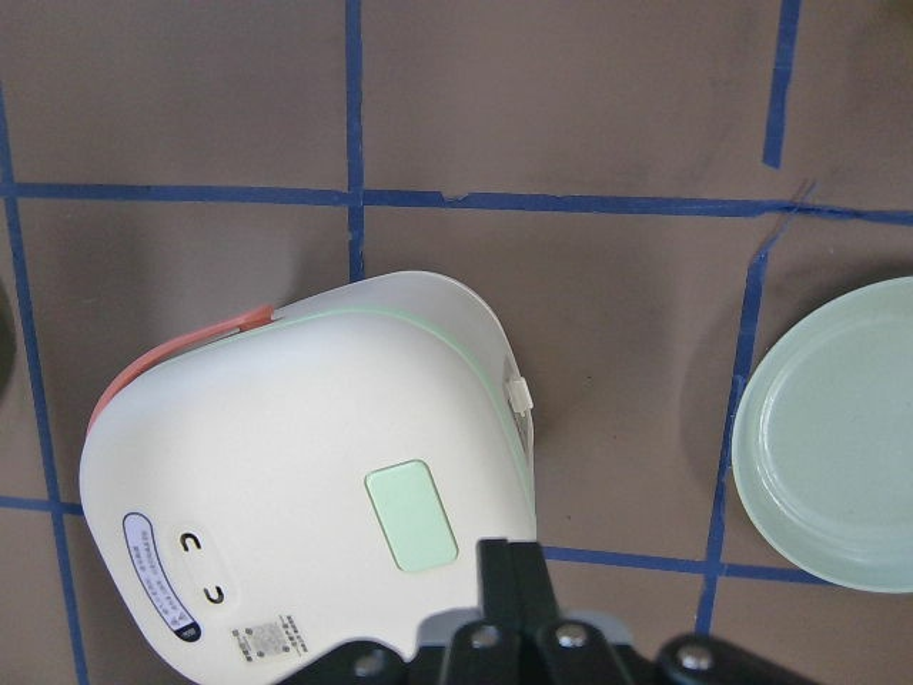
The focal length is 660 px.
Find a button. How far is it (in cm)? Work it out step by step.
Pixel: (410, 513)
Endpoints: (382, 527), (441, 506)
Span in the image = sqrt((441 - 382)^2 + (527 - 506)^2) = 63 px
Physical span ≈ 2.5 cm
Depth = focal length * physical span / span in the image = 660 * 2.5 / 63 = 26.2 cm
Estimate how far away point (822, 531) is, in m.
0.42
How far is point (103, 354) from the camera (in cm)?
46.6
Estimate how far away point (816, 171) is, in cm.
37.4
